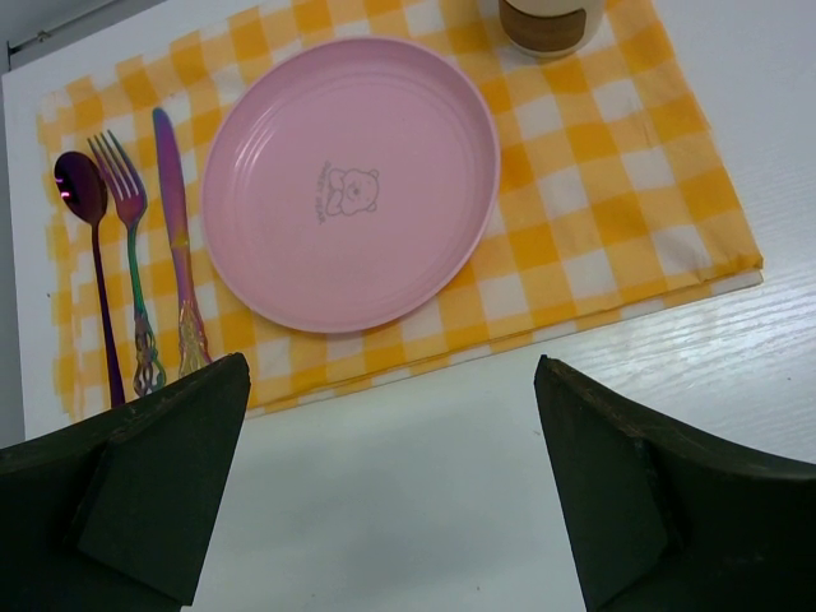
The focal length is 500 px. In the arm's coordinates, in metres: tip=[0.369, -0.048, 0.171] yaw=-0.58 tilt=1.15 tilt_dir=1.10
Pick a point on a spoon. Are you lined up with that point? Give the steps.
Spoon: pixel (79, 191)
Where the gripper would land, going straight down: (465, 405)
Offset right in the picture ≈ -0.286 m
Offset up in the picture ≈ 0.166 m
Picture right, in the arm's axes = (cos(yaw), sin(yaw)) = (cos(-0.58), sin(-0.58)) = (0.836, -0.548)
Picture up, in the arm's axes = (-sin(yaw), cos(yaw)) = (0.548, 0.836)
Move = offset right × picture right + offset up × picture up = -0.286 × (0.836, -0.548) + 0.166 × (0.548, 0.836) = (-0.148, 0.296) m
Target = tip + move = (0.369, -0.048) + (-0.148, 0.296) = (0.221, 0.248) m
Length of the move = √((-0.148)² + 0.296²) = 0.331 m
Lined up (within 0.02 m)? 0.331 ≥ 0.02, so no
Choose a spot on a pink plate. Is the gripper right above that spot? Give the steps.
Pink plate: pixel (383, 255)
Where the gripper would land, going straight down: (465, 405)
Offset right in the picture ≈ -0.048 m
Offset up in the picture ≈ 0.094 m
Picture right, in the arm's axes = (cos(yaw), sin(yaw)) = (cos(-0.58), sin(-0.58)) = (0.836, -0.548)
Picture up, in the arm's axes = (-sin(yaw), cos(yaw)) = (0.548, 0.836)
Move = offset right × picture right + offset up × picture up = -0.048 × (0.836, -0.548) + 0.094 × (0.548, 0.836) = (0.011, 0.105) m
Target = tip + move = (0.369, -0.048) + (0.011, 0.105) = (0.380, 0.057) m
Length of the move = √(0.011² + 0.105²) = 0.106 m
Lined up (within 0.02 m)? 0.106 ≥ 0.02, so no
